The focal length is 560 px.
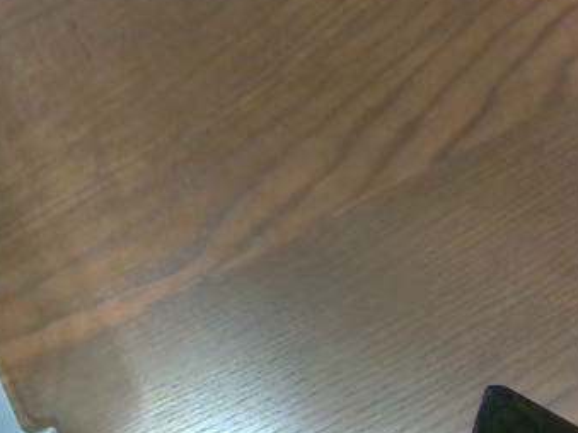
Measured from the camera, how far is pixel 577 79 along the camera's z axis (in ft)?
1.102

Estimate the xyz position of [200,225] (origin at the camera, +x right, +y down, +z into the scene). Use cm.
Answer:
(-5.4, 0.6, 33.1)

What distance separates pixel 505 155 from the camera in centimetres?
33.6

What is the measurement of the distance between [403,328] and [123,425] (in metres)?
0.183

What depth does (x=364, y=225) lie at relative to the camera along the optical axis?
13.19 inches

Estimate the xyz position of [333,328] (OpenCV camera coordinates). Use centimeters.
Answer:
(2.5, 6.7, 33.8)

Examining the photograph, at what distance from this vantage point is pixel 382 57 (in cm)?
33.0

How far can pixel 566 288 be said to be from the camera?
342 mm

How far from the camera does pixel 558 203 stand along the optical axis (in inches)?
13.35

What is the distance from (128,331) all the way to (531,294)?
238mm

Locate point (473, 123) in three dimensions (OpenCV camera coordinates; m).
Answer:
(0.102, -0.053, 0.334)

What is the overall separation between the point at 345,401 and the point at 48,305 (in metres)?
0.192

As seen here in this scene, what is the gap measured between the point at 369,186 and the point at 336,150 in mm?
28

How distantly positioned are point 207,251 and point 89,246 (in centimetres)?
7.4

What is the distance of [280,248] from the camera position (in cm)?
33.4

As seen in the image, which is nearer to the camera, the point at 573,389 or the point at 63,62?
the point at 63,62

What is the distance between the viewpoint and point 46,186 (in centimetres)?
32.5

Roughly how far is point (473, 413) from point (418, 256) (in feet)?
0.324

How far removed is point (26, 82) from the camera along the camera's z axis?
32.2 centimetres

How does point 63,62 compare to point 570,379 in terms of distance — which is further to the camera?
point 570,379
